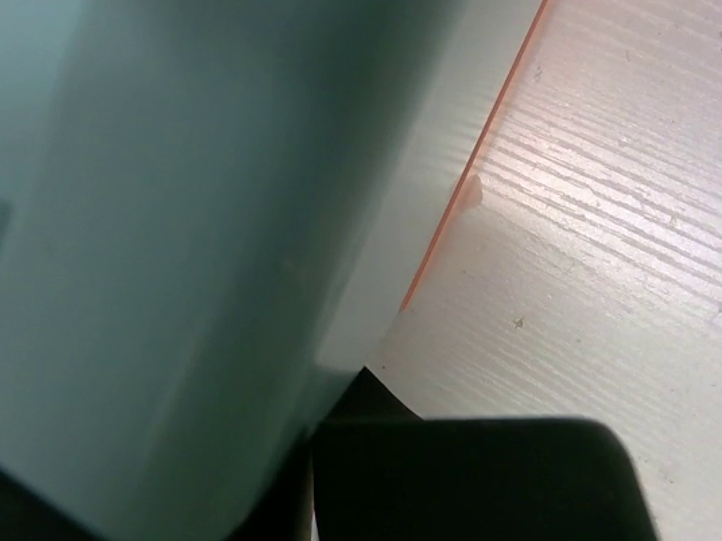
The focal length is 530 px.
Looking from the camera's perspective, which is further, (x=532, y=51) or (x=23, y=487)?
(x=532, y=51)

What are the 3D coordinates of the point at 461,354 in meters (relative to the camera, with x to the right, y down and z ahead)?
(0.032, 0.027, 0.171)

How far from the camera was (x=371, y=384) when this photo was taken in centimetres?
9.4

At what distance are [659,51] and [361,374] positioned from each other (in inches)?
5.10

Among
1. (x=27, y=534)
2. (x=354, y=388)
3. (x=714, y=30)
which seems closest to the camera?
(x=27, y=534)

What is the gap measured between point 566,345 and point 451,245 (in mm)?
46

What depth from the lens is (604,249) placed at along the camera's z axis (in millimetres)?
159

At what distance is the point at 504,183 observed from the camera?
0.163 meters

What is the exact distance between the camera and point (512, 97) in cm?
16.1

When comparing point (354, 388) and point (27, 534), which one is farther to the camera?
point (354, 388)

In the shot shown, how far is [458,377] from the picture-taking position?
0.171 metres

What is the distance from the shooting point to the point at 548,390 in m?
0.166

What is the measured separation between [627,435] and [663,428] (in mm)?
10

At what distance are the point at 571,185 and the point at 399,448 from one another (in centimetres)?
14.5

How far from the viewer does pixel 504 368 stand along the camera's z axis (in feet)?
0.552

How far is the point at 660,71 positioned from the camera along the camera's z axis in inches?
5.99

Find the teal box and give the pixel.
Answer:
(150, 197)

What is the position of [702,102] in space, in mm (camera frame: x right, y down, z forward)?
(96, -47, 151)
